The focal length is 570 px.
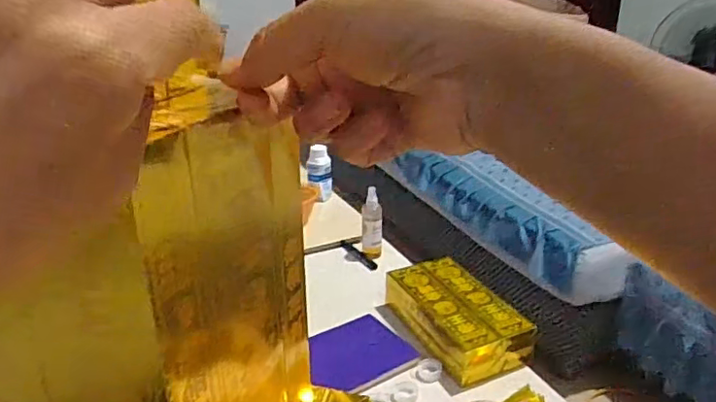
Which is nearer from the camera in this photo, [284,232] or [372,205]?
[284,232]

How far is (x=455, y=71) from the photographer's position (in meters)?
0.202

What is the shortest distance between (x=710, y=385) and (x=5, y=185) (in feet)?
4.461

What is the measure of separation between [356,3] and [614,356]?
1480mm

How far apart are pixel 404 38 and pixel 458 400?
2.294 feet

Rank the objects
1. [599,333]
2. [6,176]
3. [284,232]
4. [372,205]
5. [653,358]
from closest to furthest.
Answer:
[6,176]
[284,232]
[372,205]
[653,358]
[599,333]

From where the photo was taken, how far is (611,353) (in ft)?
4.717

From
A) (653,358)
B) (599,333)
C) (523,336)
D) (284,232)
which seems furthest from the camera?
(599,333)

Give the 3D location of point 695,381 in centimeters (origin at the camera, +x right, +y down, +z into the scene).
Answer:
(75.3, 40.2, 117.9)

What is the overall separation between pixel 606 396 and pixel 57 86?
163.9 centimetres

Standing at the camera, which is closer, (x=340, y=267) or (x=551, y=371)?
(x=340, y=267)

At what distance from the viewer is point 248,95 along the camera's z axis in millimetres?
250

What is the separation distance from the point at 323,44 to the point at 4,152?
0.365 feet

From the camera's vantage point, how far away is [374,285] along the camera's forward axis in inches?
46.23

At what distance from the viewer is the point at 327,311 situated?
124.2 centimetres

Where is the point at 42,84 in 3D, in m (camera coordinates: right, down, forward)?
(-0.079, -0.029, 0.155)

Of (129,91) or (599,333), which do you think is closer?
(129,91)

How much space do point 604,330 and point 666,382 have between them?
21.0cm

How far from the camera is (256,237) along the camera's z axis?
310mm

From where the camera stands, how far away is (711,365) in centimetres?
111.8

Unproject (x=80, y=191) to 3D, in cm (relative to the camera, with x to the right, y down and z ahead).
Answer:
(-7.8, -0.2, 17.1)

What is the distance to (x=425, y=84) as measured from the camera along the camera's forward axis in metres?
0.209

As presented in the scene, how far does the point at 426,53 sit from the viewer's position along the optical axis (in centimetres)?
20.1
